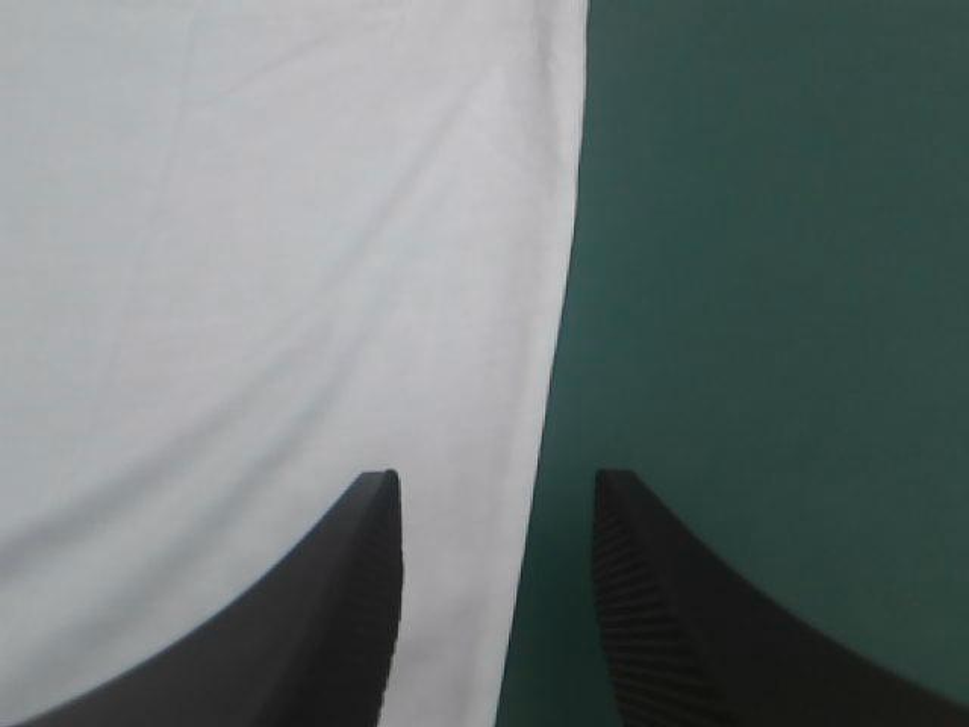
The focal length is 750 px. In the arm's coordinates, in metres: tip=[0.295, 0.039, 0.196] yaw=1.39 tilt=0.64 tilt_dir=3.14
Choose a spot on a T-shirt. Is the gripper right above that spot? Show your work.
T-shirt: pixel (259, 259)
Where the gripper would land: (532, 530)
Gap right in the image ≈ -0.097 m
Gap up in the image ≈ 0.092 m
Image right, in the arm's axes = (cos(yaw), sin(yaw)) = (cos(1.39), sin(1.39)) = (0.180, 0.984)
Image up, in the arm's axes = (-sin(yaw), cos(yaw)) = (-0.984, 0.180)
Move = gap right * image right + gap up * image up = -0.097 * (0.180, 0.984) + 0.092 * (-0.984, 0.180) = (-0.108, -0.079) m
Goal = tip + move = (0.295, 0.039) + (-0.108, -0.079) = (0.187, -0.040) m
Distance to move = sqrt((-0.108)^2 + (-0.079)^2) = 0.134 m
Lined up (within 0.02 m)? 0.134 >= 0.02, so no
